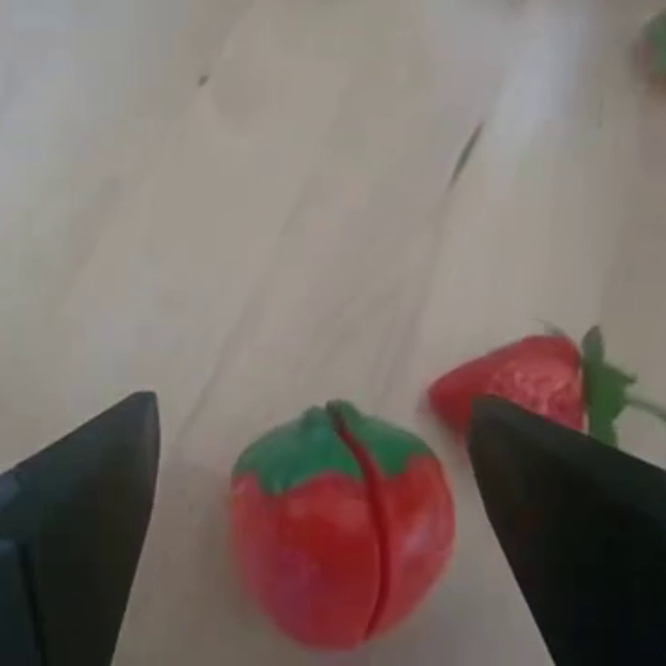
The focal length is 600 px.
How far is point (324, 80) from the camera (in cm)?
21.8
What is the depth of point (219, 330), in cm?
17.2
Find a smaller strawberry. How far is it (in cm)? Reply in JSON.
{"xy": [542, 387], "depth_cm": 13.8}
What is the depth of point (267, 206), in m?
0.192
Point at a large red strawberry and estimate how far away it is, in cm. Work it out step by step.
Pixel: (341, 528)
Endpoints: (287, 422), (397, 623)
Apparent size = √((397 - 287)² + (623 - 422)²) = 229 px
Actual size ≈ 4.3 cm
Depth = focal length · actual size / apparent size = 600 · 4.3 / 229 = 11.3 cm
